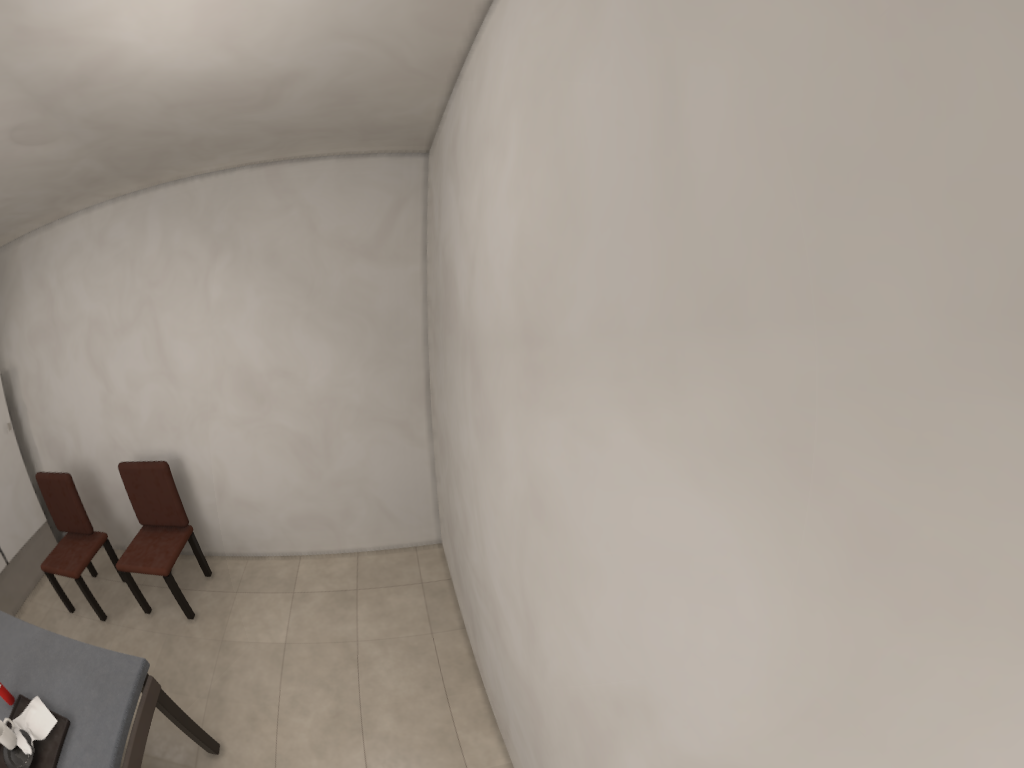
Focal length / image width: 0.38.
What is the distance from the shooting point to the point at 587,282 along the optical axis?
41.8 cm

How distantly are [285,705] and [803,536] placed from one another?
229.8 cm

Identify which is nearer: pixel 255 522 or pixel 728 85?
pixel 728 85

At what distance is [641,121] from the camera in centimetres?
28.1

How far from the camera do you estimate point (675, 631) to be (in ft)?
0.94

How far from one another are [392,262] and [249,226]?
92.5 cm

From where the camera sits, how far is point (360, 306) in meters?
2.12

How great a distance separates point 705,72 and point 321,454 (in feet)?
8.49

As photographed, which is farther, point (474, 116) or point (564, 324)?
point (474, 116)

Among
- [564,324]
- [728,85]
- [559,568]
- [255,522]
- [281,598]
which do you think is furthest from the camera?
[255,522]

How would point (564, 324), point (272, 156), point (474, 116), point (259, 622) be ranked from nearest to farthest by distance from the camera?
point (564, 324), point (474, 116), point (272, 156), point (259, 622)

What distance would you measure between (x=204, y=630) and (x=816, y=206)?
2988mm

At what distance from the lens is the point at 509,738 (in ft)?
3.64

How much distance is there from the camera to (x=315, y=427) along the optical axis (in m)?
2.22

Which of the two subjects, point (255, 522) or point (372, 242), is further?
point (255, 522)

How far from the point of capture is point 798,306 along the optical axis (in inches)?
6.96

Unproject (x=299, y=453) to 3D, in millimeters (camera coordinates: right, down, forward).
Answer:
(-1378, 451, 2228)

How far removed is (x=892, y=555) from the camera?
0.11 metres

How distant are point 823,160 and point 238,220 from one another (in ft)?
8.29

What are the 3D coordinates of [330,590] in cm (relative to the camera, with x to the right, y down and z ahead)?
(-120.6, 137.2, 212.8)

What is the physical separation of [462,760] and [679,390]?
1.91 meters

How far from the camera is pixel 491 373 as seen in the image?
2.833 ft

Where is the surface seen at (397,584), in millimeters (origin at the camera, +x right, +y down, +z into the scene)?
(-763, 1337, 2271)
